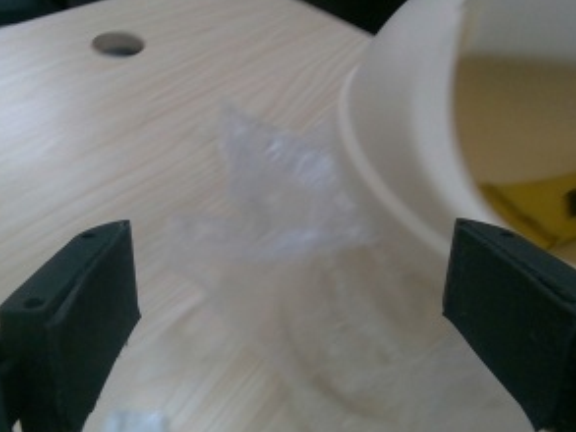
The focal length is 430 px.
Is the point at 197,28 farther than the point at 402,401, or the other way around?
the point at 197,28

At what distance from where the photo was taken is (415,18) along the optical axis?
0.141 meters

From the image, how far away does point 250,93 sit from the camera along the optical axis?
1.289 feet

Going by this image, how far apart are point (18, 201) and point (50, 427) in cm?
24.6

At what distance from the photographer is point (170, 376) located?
0.214 m

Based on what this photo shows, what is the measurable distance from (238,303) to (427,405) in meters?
0.115

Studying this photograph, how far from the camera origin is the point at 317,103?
1.328ft

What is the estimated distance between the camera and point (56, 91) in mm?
340

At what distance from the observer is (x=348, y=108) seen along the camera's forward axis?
15.5cm

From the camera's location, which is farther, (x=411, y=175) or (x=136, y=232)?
(x=136, y=232)

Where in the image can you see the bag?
[286, 197]

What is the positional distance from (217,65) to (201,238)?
0.214 m

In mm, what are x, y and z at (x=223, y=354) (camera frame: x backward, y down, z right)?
(-227, 75, -35)

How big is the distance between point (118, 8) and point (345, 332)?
16.37 inches

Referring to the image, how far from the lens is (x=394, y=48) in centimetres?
14.2

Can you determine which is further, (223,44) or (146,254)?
(223,44)

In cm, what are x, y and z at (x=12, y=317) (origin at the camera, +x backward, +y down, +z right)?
(-6.0, 1.5, -4.1)

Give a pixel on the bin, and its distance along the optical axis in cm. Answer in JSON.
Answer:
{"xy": [411, 148], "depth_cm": 12.8}

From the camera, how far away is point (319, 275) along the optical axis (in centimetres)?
27.0
